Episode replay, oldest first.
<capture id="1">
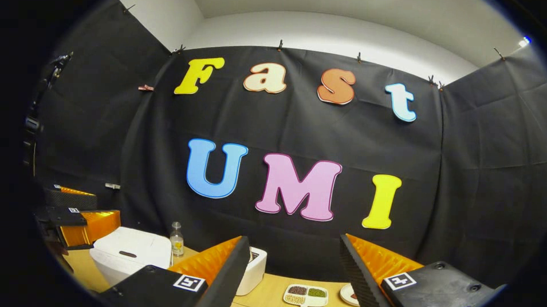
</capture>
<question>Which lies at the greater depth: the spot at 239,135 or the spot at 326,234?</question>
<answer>the spot at 239,135</answer>
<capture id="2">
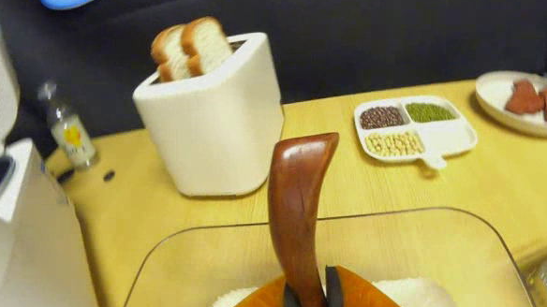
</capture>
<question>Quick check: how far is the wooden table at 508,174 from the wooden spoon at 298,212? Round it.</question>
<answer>roughly 32 centimetres</answer>
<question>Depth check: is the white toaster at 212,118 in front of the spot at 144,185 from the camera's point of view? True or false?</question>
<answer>true</answer>
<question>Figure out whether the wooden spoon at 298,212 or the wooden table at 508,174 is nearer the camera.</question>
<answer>the wooden spoon</answer>
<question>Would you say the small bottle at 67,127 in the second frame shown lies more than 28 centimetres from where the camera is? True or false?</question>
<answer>true</answer>
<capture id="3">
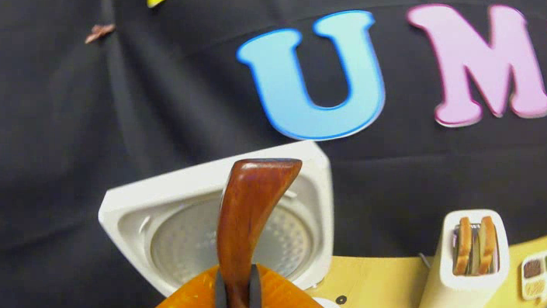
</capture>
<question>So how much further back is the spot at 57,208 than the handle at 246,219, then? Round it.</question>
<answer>roughly 44 centimetres</answer>
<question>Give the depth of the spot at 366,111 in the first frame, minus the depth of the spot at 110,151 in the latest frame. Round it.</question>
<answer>17 centimetres</answer>
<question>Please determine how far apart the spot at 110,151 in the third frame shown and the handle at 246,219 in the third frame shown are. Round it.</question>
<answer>roughly 76 centimetres</answer>
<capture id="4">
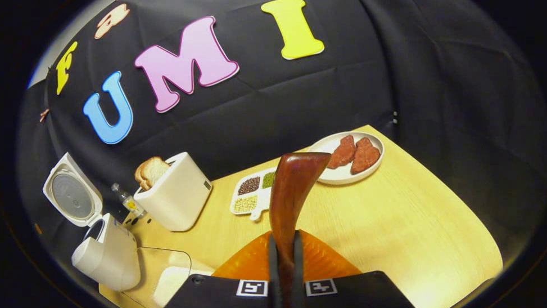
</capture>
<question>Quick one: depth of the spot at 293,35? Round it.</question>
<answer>roughly 49 centimetres</answer>
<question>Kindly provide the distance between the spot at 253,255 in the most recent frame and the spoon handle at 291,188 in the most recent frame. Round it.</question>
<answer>roughly 5 centimetres</answer>
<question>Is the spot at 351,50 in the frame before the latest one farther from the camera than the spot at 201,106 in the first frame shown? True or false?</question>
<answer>false</answer>
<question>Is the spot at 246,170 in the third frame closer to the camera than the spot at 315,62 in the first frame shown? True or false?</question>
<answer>true</answer>
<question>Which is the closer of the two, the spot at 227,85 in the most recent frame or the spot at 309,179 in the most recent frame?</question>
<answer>the spot at 309,179 in the most recent frame</answer>
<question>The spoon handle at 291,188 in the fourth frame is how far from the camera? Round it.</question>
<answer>roughly 9 centimetres</answer>
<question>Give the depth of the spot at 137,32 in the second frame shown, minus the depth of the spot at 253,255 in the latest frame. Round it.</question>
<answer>44 centimetres</answer>
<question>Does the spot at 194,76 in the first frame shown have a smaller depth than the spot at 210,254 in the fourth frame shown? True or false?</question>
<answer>false</answer>
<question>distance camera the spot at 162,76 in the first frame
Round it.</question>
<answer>roughly 93 centimetres</answer>
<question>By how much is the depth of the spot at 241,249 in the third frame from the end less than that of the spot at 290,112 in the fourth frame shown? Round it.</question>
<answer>33 centimetres</answer>
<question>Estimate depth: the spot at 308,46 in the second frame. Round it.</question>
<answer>roughly 57 centimetres</answer>
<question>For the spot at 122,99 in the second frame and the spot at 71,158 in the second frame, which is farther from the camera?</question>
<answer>the spot at 122,99 in the second frame</answer>
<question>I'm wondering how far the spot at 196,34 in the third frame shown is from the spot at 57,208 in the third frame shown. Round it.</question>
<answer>roughly 74 centimetres</answer>
